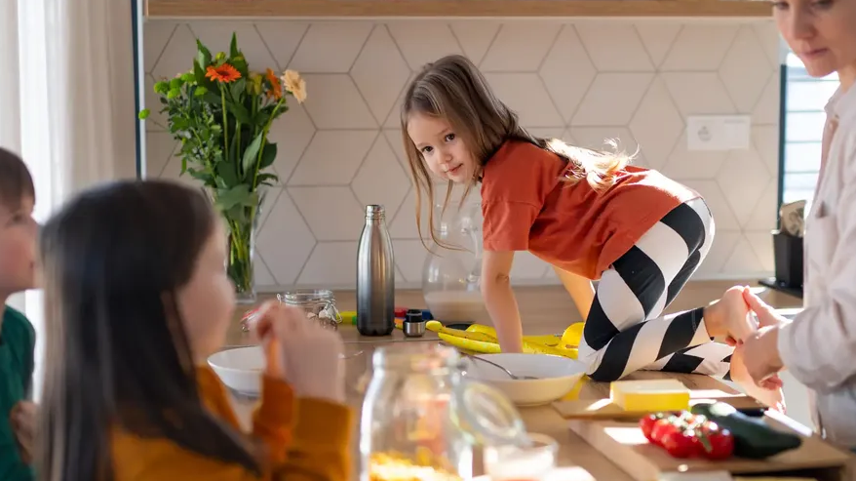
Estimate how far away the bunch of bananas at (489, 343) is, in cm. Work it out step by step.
Endpoints: (426, 330), (581, 333)
Real size ≈ 30.2 cm
Apparent size = sqrt((581 - 426)^2 + (333 - 330)^2) = 155 px
Focal length ≈ 1160 px
Distance from the camera = focal length * real size / apparent size = 1160 * 30.2 / 155 = 226.0 cm
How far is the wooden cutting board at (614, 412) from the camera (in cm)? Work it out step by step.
Endpoints: (552, 404), (739, 389)
Real size ≈ 26.1 cm
Apparent size = sqrt((739 - 552)^2 + (404 - 389)^2) = 188 px
Distance from the camera = focal length * real size / apparent size = 1160 * 26.1 / 188 = 161.0 cm
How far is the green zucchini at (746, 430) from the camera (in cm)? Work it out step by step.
Endpoints: (692, 405), (794, 449)
Real size ≈ 12.3 cm
Apparent size = sqrt((794 - 692)^2 + (449 - 405)^2) = 111 px
Distance from the camera = focal length * real size / apparent size = 1160 * 12.3 / 111 = 128.5 cm
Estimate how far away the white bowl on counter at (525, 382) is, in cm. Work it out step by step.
Endpoints: (468, 376), (584, 376)
Real size ≈ 17.1 cm
Apparent size = 584 - 468 = 116 px
Distance from the camera = focal length * real size / apparent size = 1160 * 17.1 / 116 = 171.0 cm
